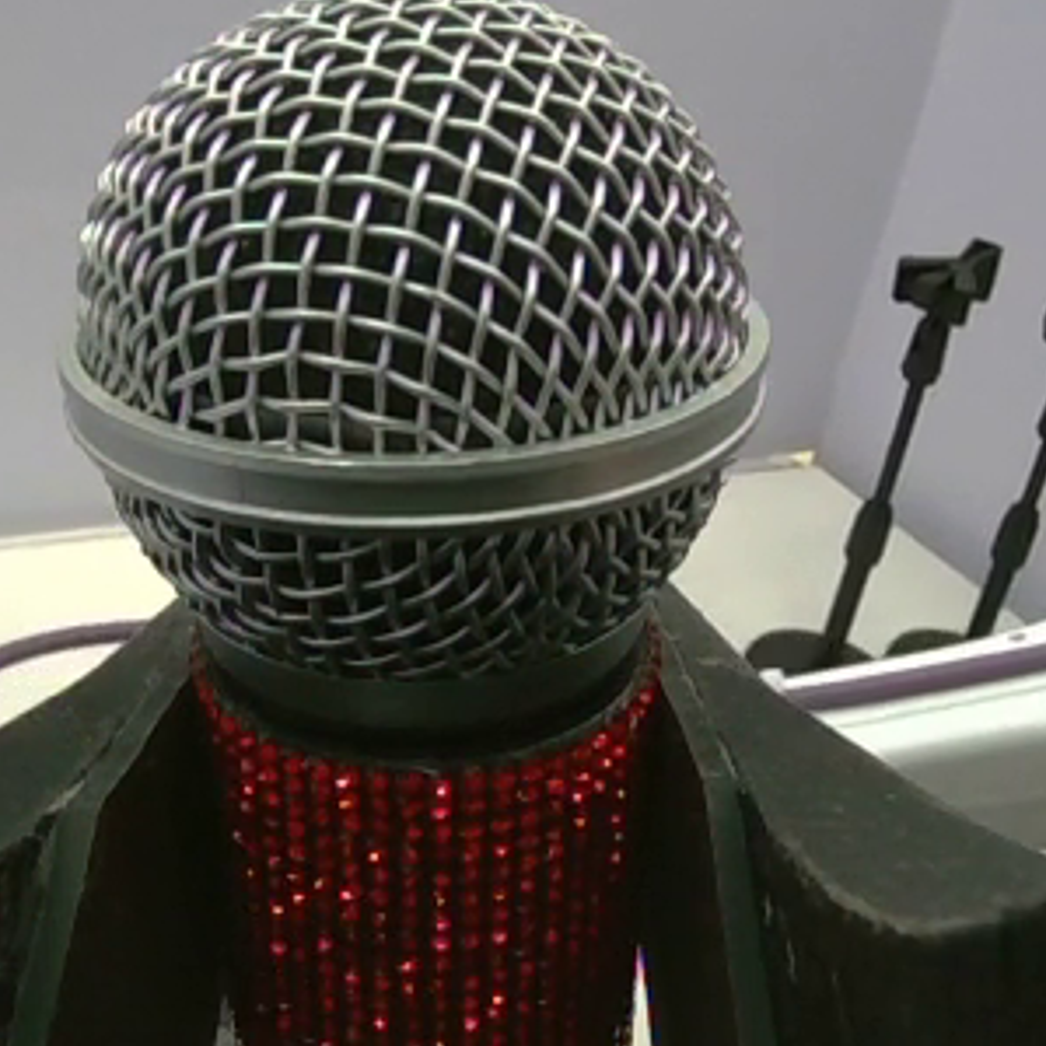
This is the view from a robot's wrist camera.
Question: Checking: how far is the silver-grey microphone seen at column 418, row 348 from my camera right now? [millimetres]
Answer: 83 mm

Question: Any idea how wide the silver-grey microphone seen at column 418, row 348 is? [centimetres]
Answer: 4.7 cm

